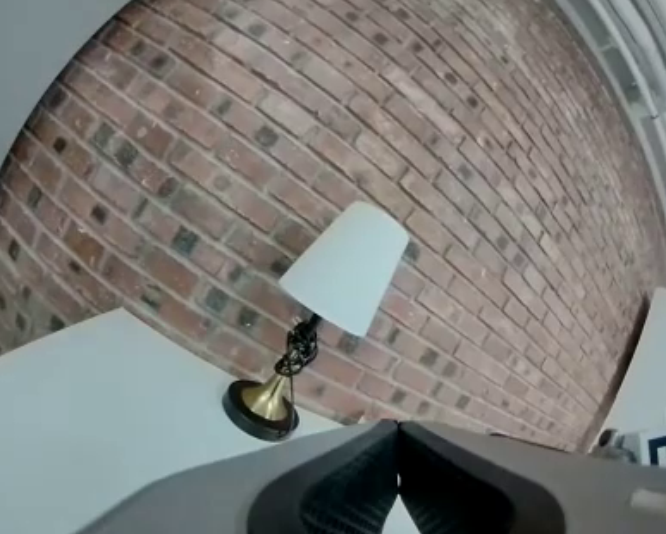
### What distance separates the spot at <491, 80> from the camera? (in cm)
Approximately 55.1 cm.

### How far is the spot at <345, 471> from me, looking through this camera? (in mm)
It's 66 mm away.

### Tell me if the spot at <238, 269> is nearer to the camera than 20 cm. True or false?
False

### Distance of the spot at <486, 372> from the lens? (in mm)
It's about 581 mm away.

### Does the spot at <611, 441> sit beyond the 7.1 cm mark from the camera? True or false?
True

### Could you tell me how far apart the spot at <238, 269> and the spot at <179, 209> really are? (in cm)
roughly 15.2 cm

